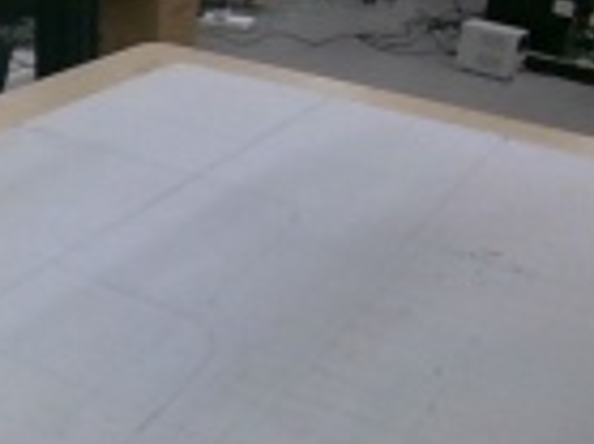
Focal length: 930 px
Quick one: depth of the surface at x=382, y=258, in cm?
46.2 cm
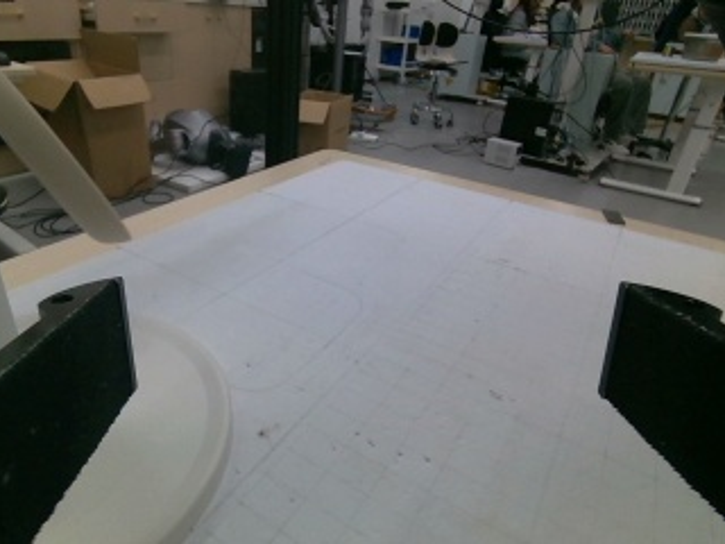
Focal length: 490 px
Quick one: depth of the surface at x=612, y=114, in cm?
355.8 cm
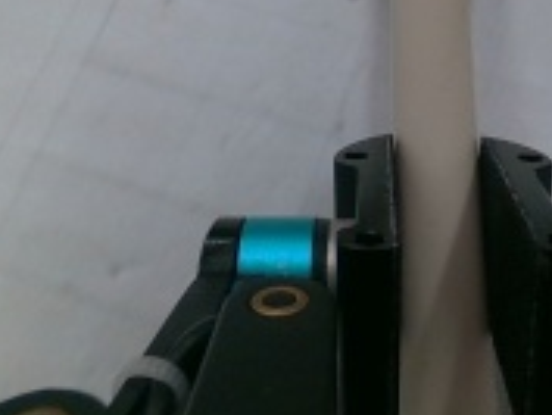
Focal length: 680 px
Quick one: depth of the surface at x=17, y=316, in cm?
11.8 cm
